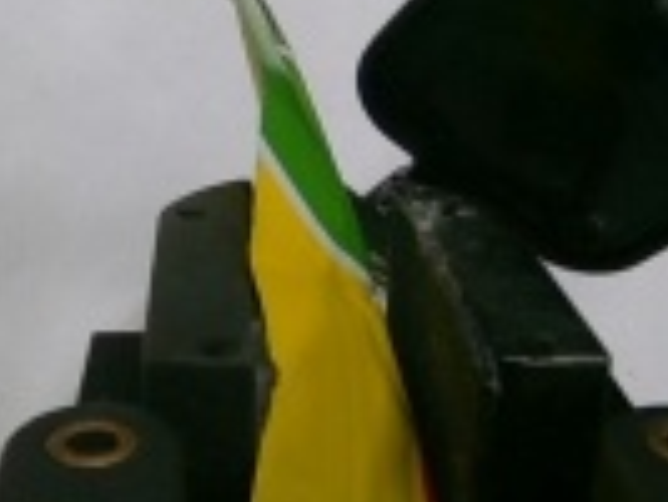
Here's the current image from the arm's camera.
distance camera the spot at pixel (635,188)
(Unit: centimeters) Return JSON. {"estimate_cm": 22.3}
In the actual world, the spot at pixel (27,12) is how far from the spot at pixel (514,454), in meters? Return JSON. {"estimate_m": 0.266}
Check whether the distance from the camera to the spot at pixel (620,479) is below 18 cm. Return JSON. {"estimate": true}
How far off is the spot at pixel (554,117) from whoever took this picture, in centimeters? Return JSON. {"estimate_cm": 22.0}
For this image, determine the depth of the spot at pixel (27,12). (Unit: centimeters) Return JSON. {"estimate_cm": 31.3}
